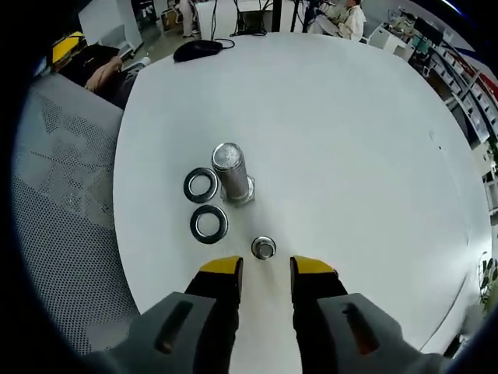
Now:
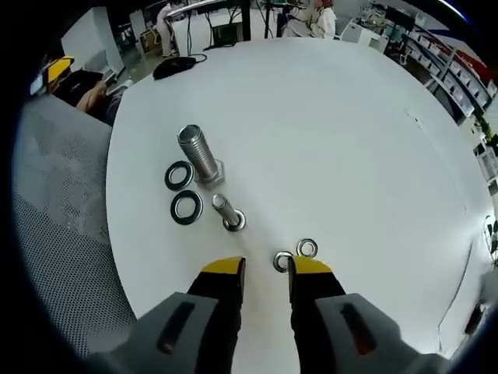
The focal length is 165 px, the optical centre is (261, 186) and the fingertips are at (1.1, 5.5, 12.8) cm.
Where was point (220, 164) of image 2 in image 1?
[252, 181]
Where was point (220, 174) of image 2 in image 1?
[251, 194]
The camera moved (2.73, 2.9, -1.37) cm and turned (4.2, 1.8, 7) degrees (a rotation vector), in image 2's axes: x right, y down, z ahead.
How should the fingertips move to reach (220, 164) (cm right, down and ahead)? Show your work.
Same point in image 1: (252, 181)
Lens distortion: small
Corrected for the turn = (252, 181) rotated by (-4.2, -1.8, -7) degrees = (247, 195)
Disparity in y = 195 − 164 = 31 px
Pixels from centre = 195 − 186 = 9 px
Depth = (focal length × move down − pixels from centre × move ahead) / disparity = (165 × 2.9 − 9 × (-1.37)) / 31 = (478.5 − (-12.33)) / 31 = 490.83 / 31 = 15.8 cm
Right of the camera = (x − centre x) × depth / focal length = (220 − 261) × 15.8 / 165 = -3.9 cm
Down from the camera = (y − centre y) × depth / focal length = (164 − 186) × 15.8 / 165 = -2.1 cm
Offset = (right, down, depth) − fingertips = (-3.9, -2.1, 15.8) − (1.1, 5.5, 12.8) = (-5.0, -7.6, 3.0) cm
Is that point where the fingertips would close? no
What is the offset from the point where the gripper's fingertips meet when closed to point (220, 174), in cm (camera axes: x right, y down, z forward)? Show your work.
Same point in image 1: (251, 194)
Lens distortion: small
Corrected for the turn = (251, 194) rotated by (-4.2, -1.8, -7) degrees = (248, 208)
Disparity in y = 208 − 174 = 34 px
Pixels from centre = 208 − 186 = 22 px
Depth = (focal length × move down − pixels from centre × move ahead) / disparity = (165 × 2.9 − 22 × (-1.37)) / 34 = (478.5 − (-30.14)) / 34 = 508.64 / 34 = 15.0 cm
Right of the camera = (x − centre x) × depth / focal length = (220 − 261) × 15.0 / 165 = -3.7 cm
Down from the camera = (y − centre y) × depth / focal length = (174 − 186) × 15.0 / 165 = -1.1 cm
Offset = (right, down, depth) − fingertips = (-3.7, -1.1, 15.0) − (1.1, 5.5, 12.8) = (-4.8, -6.6, 2.2) cm
Is that point where the fingertips would close? no
